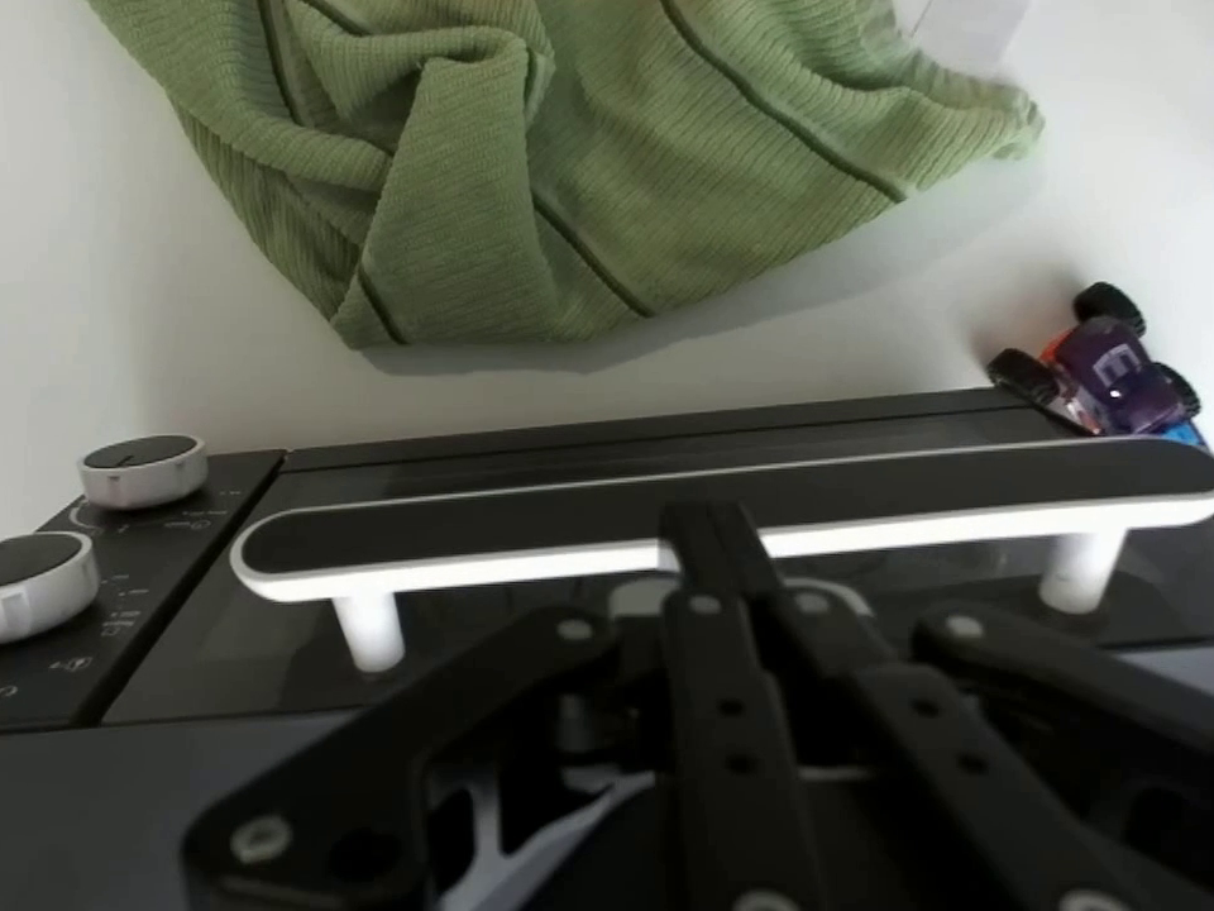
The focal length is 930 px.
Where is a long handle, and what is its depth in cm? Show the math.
Location: (482, 530)
Edge pixels: (258, 594), (1213, 514)
Span in the image = sqrt((1213 - 258)**2 + (594 - 514)**2) = 958 px
Real span ~ 18.9 cm
Depth = focal length * real span / span in the image = 930 * 18.9 / 958 = 18.3 cm
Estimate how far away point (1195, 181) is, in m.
0.366
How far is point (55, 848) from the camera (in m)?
0.207
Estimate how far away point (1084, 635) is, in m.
0.196
